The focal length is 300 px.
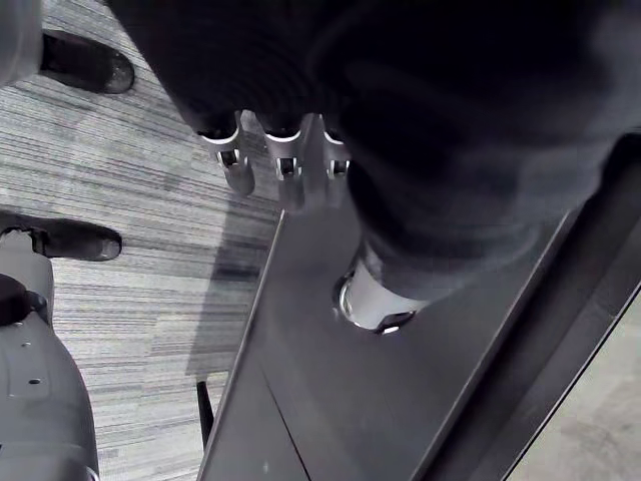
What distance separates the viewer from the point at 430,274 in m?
0.079

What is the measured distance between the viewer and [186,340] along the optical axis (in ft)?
2.348

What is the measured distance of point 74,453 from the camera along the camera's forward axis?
15.5 centimetres

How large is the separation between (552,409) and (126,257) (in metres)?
0.672

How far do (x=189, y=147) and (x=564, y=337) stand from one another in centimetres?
60.6

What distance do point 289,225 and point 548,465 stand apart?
0.344m

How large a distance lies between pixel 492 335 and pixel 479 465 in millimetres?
79

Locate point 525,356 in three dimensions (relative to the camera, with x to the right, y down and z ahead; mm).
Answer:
(109, 58, 169)

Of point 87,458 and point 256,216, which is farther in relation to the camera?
point 256,216

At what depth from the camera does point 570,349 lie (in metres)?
0.153

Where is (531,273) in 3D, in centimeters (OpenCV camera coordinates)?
(11.4, 1.2, 17.1)

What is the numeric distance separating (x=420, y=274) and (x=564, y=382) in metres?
0.134

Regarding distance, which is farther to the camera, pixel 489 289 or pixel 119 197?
pixel 119 197

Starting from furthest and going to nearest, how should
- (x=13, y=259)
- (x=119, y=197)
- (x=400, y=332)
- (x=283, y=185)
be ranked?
(x=119, y=197), (x=13, y=259), (x=400, y=332), (x=283, y=185)

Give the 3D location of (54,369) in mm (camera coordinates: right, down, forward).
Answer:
(-183, 78, 198)

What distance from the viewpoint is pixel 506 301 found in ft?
0.589

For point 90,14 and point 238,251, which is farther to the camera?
point 238,251

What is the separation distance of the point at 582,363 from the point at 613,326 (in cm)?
2.3

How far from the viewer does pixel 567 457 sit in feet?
0.486

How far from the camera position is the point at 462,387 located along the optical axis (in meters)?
0.194

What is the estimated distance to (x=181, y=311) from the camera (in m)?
0.681

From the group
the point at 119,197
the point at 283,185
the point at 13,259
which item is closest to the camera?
the point at 283,185

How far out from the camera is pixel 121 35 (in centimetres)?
46.4
